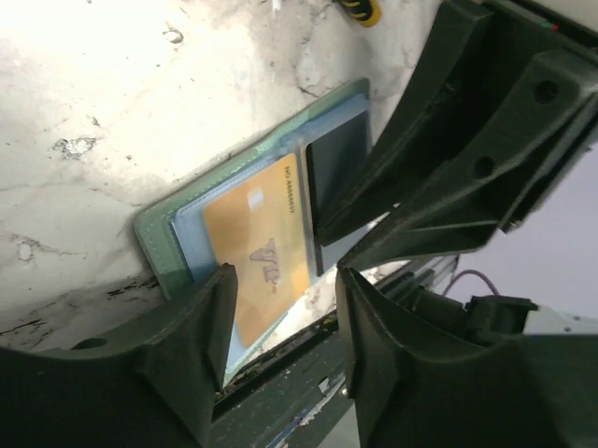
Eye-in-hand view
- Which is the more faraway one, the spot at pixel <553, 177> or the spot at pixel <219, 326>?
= spot at pixel <553, 177>
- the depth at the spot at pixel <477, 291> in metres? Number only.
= 0.730
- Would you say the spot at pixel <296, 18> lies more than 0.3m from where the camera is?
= nope
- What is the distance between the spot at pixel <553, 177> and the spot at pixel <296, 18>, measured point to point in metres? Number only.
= 0.132
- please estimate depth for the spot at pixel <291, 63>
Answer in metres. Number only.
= 0.161
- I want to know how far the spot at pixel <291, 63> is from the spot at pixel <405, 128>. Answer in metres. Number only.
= 0.060
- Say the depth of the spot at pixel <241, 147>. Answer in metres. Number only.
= 0.151
